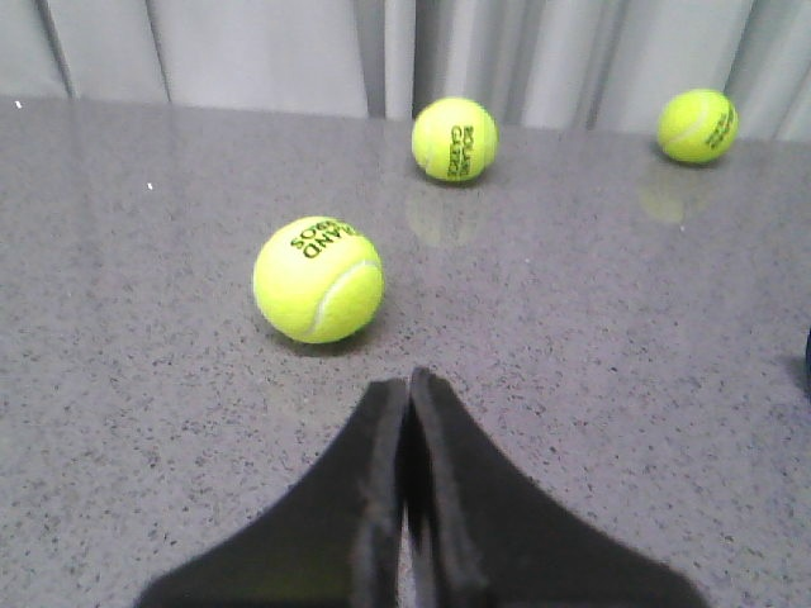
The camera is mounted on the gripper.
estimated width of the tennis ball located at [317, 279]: 6.9 cm
